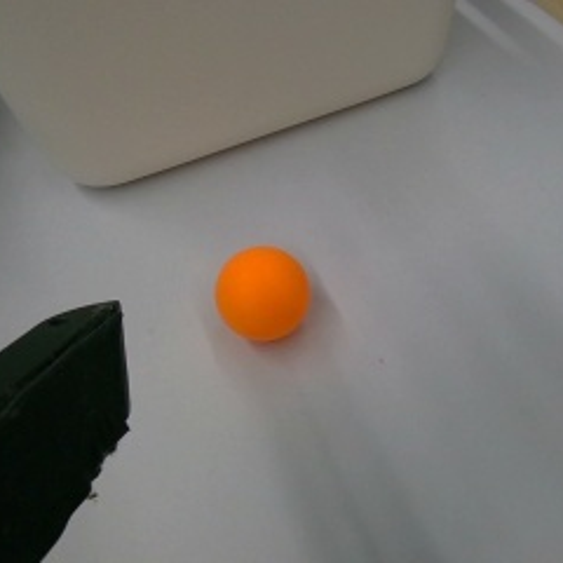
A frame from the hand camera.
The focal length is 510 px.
Query: 7cm wide hole, the orange ball pass or not
Result: yes
